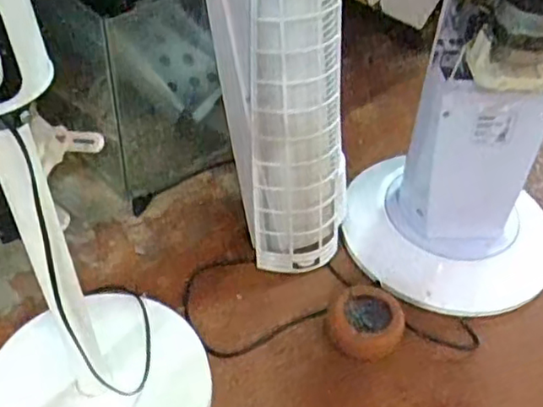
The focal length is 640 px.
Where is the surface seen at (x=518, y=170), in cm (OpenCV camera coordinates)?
(36.1, -4.9, 93.9)

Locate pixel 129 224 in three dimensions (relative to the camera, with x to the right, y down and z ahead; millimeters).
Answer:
(-234, 34, 1048)

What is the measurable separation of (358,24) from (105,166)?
0.534 metres

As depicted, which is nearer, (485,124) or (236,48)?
(236,48)

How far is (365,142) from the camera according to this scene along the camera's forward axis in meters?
1.279

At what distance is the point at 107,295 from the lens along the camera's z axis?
0.898 m

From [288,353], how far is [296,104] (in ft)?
1.141

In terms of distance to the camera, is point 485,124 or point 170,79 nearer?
point 485,124

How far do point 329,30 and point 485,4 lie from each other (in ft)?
0.632

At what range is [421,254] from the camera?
0.979m

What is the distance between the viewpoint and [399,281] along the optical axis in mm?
967

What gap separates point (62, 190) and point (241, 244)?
325 millimetres

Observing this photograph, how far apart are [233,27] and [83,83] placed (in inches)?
18.60

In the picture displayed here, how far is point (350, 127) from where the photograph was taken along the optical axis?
1.289 m

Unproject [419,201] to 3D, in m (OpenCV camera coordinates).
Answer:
(0.227, -0.003, 0.986)

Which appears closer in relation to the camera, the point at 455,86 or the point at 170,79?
the point at 455,86

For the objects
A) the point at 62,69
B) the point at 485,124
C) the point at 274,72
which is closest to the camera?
the point at 274,72

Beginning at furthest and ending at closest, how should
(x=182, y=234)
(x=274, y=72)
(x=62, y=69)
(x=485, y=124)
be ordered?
(x=62, y=69)
(x=182, y=234)
(x=485, y=124)
(x=274, y=72)

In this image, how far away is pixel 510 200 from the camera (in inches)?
38.37

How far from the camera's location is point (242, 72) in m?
0.811

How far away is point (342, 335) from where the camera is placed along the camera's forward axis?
0.901m

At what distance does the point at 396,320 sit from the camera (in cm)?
91.1

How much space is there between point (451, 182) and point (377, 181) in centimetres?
18.3
